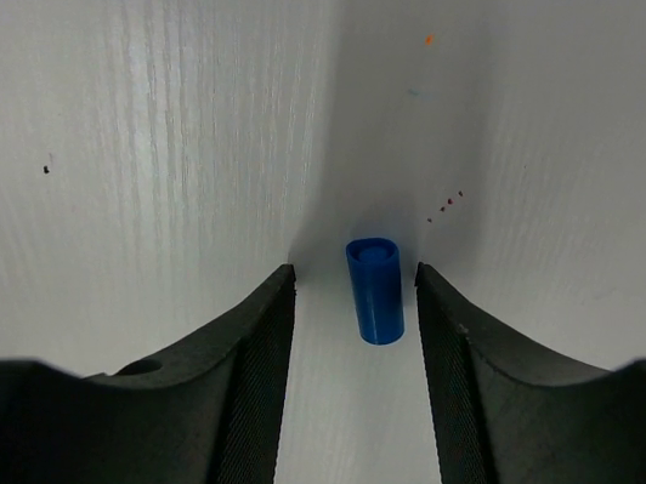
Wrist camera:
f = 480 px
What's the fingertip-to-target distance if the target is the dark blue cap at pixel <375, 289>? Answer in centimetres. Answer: 1.0
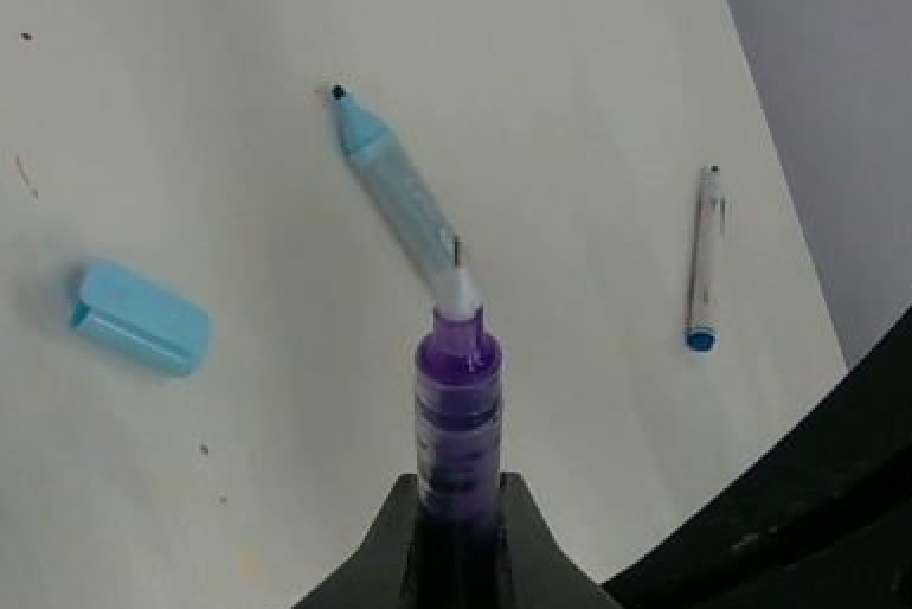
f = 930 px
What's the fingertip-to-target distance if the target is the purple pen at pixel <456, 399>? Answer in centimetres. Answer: 5.1
